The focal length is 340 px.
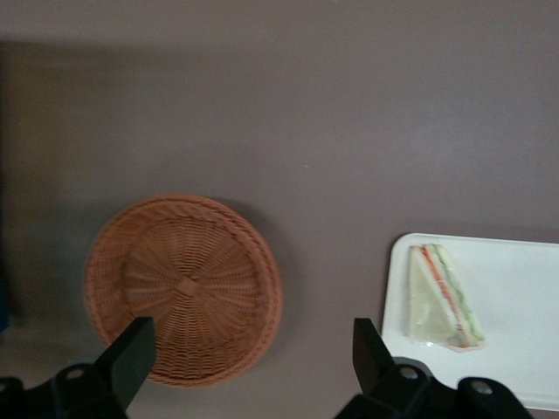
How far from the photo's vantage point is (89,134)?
52.1cm

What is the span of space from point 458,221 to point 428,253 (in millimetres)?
66

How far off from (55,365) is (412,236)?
2.065 feet

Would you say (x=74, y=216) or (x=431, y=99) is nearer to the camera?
(x=431, y=99)

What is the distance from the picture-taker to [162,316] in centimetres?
54.0

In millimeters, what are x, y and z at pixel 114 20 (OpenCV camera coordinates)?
(-247, -286, 497)

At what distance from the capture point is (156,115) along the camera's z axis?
0.51 m

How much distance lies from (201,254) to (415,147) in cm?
35.9

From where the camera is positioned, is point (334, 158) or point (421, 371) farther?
point (334, 158)

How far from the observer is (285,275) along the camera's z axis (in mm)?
531

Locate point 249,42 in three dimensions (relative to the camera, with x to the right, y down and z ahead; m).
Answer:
(-0.047, -0.250, 0.491)

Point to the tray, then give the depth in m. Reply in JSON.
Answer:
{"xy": [525, 288], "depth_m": 0.512}

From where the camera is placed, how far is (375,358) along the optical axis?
115 millimetres

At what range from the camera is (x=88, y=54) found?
50.6 cm

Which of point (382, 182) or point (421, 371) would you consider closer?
point (421, 371)

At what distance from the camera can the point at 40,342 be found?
0.57 meters

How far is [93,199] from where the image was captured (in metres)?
0.53

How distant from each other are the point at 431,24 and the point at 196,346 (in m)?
0.59
